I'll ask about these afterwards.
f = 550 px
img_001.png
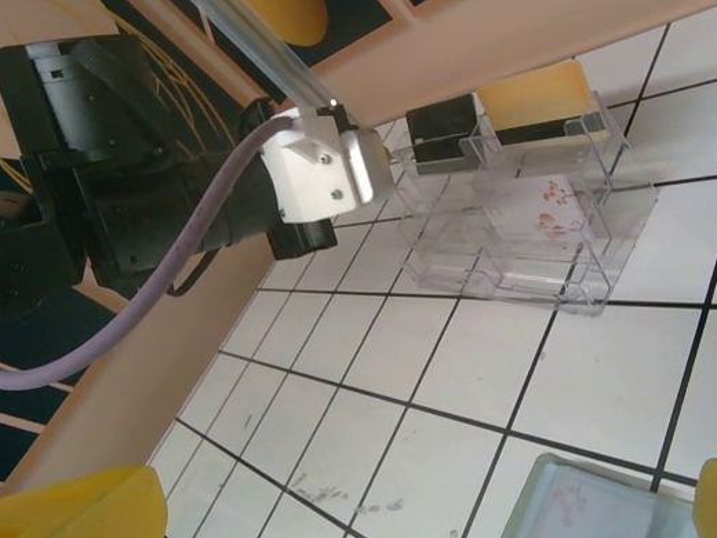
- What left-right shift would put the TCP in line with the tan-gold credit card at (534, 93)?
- That's 2.9 in to the right.
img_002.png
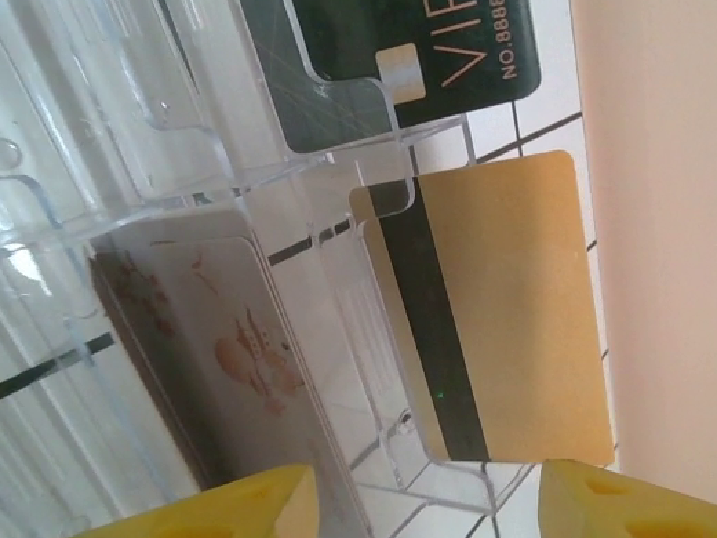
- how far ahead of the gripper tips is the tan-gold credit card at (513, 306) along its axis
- Looks like 2.0 in.
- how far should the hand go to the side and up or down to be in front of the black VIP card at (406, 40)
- The offset is 0.2 in to the left and 2.7 in up.
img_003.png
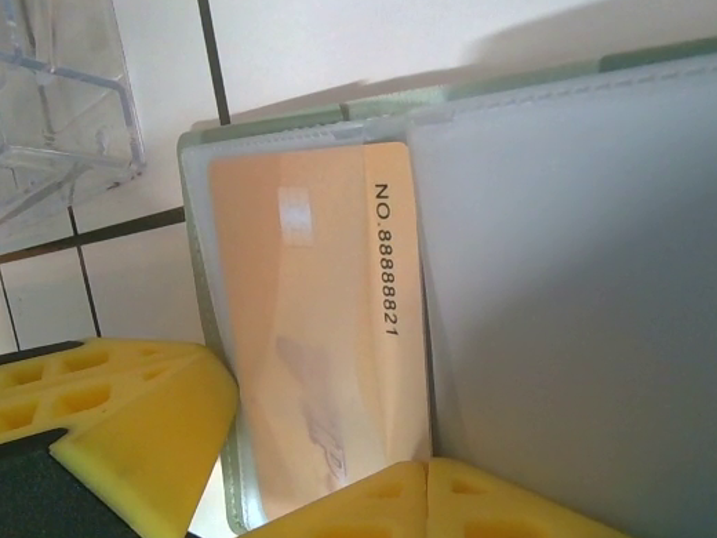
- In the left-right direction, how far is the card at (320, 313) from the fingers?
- 0.8 in to the left to line up with the card at (320, 313).
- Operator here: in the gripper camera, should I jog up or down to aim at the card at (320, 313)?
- It has to go up to point at the card at (320, 313).
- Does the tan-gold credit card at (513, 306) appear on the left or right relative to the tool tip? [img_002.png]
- Pretty sure it's right.
